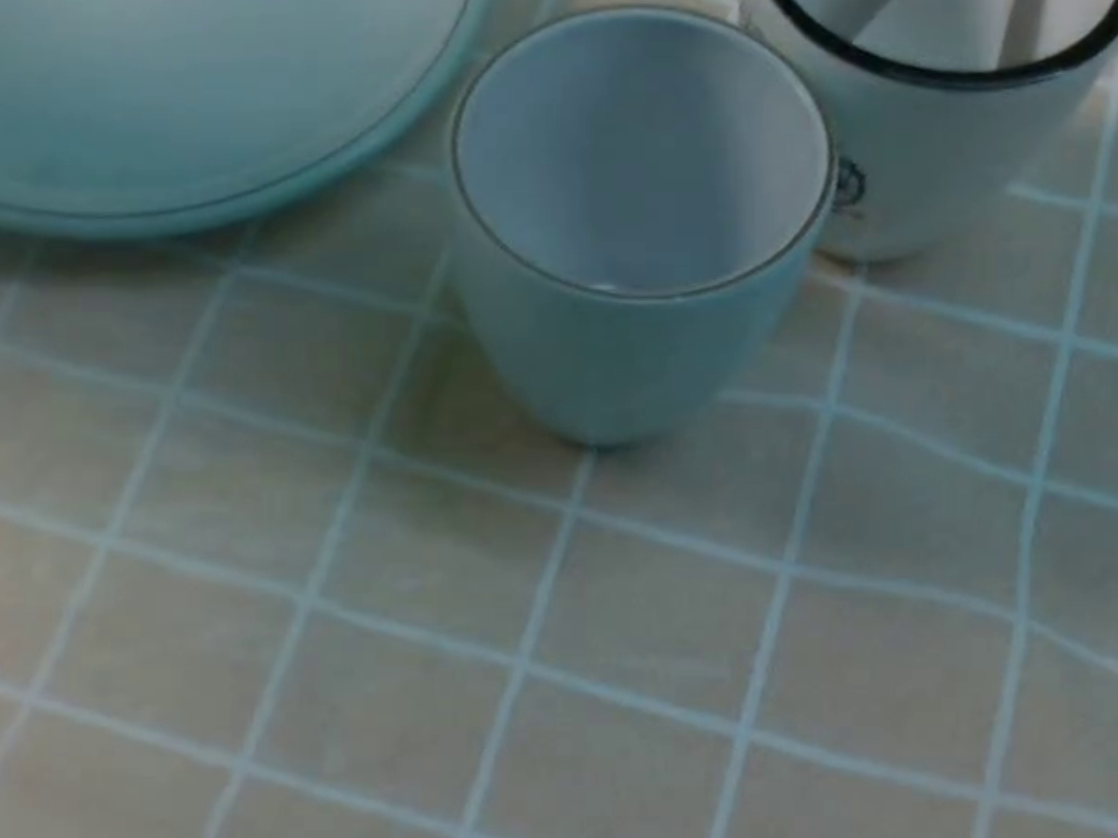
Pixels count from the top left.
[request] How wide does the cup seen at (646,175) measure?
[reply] 7.4 cm
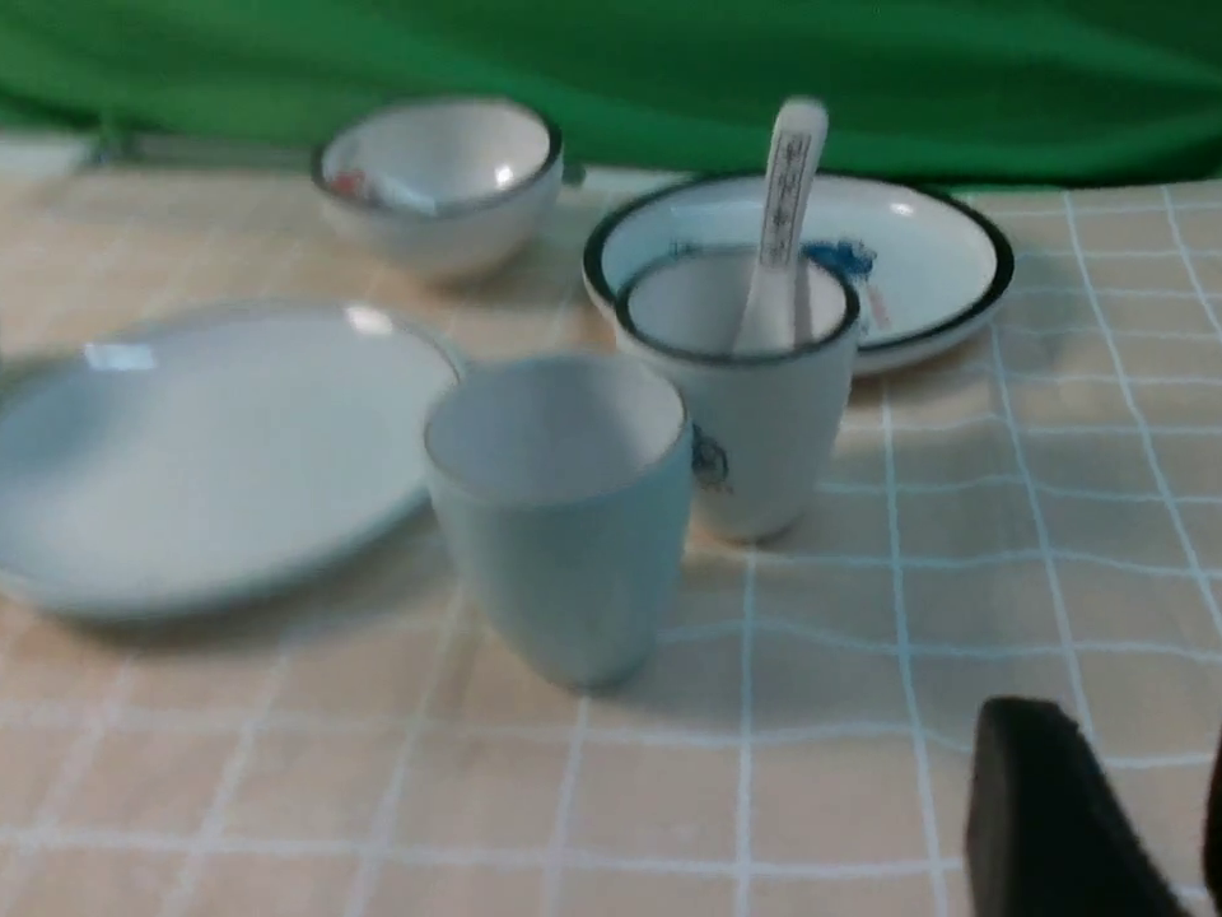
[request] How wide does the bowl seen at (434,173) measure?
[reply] 10.5 cm
